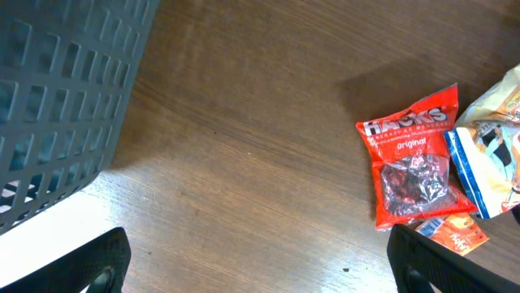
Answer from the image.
I can touch the grey basket at (x=66, y=89) with my fingertips by moving 15.8 cm to the left, 2.0 cm up and 14.0 cm forward.
